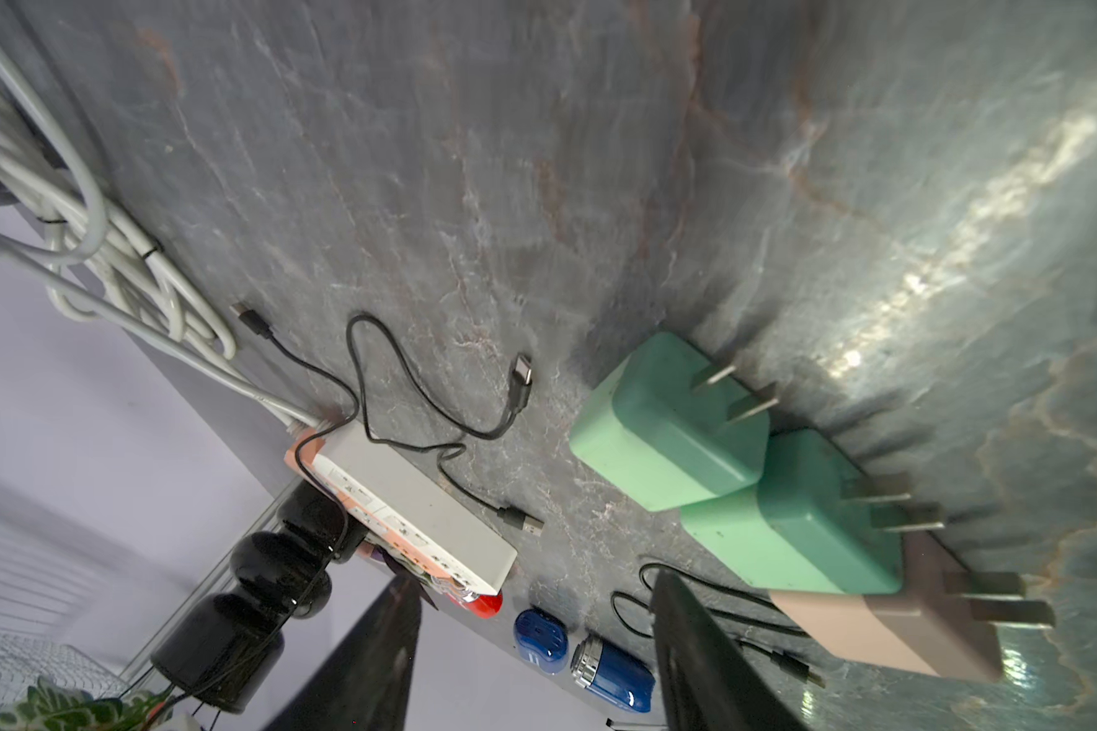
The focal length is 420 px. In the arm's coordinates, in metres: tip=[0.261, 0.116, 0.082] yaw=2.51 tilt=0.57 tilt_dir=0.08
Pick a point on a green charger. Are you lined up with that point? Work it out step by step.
Green charger: pixel (672, 427)
Spot straight below the gripper: (605, 434)
Offset right in the image ≈ 0.016 m
Offset up in the image ≈ 0.013 m
Image right, in the arm's axes = (cos(yaw), sin(yaw)) = (cos(2.51), sin(2.51)) = (-0.807, 0.590)
Image up, in the arm's axes = (-sin(yaw), cos(yaw)) = (-0.590, -0.807)
Move = offset right × image right + offset up × image up = 0.016 × (-0.807, 0.590) + 0.013 × (-0.590, -0.807) = (-0.021, -0.001) m
Goal = tip + move = (0.261, 0.116) + (-0.021, -0.001) = (0.240, 0.115) m
Length of the move = √((-0.021)² + (-0.001)²) = 0.021 m
Lined up (within 0.02 m)? 0.021 ≥ 0.02, so no
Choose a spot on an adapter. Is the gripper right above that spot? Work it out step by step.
Adapter: pixel (808, 533)
Spot straight below the gripper: (605, 434)
Offset right in the image ≈ 0.058 m
Offset up in the image ≈ -0.006 m
Image right, in the arm's axes = (cos(yaw), sin(yaw)) = (cos(2.51), sin(2.51)) = (-0.807, 0.590)
Image up, in the arm's axes = (-sin(yaw), cos(yaw)) = (-0.590, -0.807)
Move = offset right × image right + offset up × image up = 0.058 × (-0.807, 0.590) + (-0.006) × (-0.590, -0.807) = (-0.043, 0.039) m
Goal = tip + move = (0.261, 0.116) + (-0.043, 0.039) = (0.218, 0.155) m
Length of the move = √((-0.043)² + 0.039²) = 0.058 m
Lined up (within 0.02 m)? 0.058 ≥ 0.02, so no
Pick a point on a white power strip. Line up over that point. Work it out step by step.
White power strip: pixel (390, 497)
Spot straight below the gripper: (605, 434)
Offset right in the image ≈ -0.132 m
Offset up in the image ≈ -0.162 m
Image right, in the arm's axes = (cos(yaw), sin(yaw)) = (cos(2.51), sin(2.51)) = (-0.807, 0.590)
Image up, in the arm's axes = (-sin(yaw), cos(yaw)) = (-0.590, -0.807)
Move = offset right × image right + offset up × image up = -0.132 × (-0.807, 0.590) + (-0.162) × (-0.590, -0.807) = (0.202, 0.053) m
Goal = tip + move = (0.261, 0.116) + (0.202, 0.053) = (0.463, 0.169) m
Length of the move = √(0.202² + 0.053²) = 0.209 m
Lined up already (within 0.02 m)? 0.209 ≥ 0.02, so no
